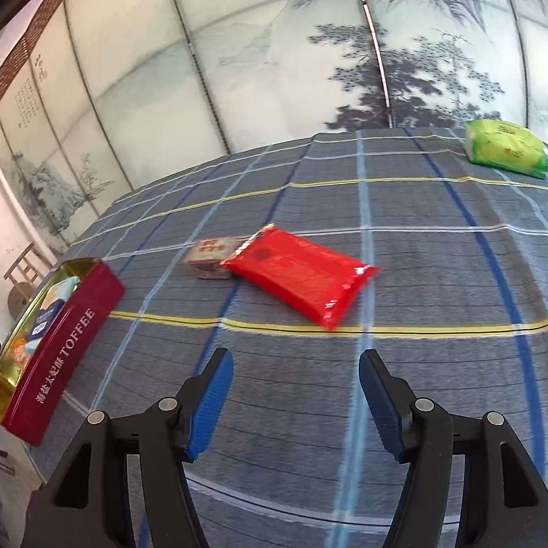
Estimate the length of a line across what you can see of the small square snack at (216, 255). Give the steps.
Physical span ≈ 3.8 cm
Opposite edges: (216, 237), (216, 279)
Span in pixels = 279 − 237 = 42 px
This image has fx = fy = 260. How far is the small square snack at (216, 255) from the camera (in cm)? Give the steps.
Depth = focal length × physical span / span in pixels = 260 × 3.8 / 42 = 23.5 cm
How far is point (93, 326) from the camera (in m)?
0.219
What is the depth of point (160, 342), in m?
0.191
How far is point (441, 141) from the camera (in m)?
0.362
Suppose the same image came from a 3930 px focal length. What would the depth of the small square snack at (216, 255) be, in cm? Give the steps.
Depth = focal length × physical span / span in pixels = 3930 × 3.8 / 42 = 355.6 cm
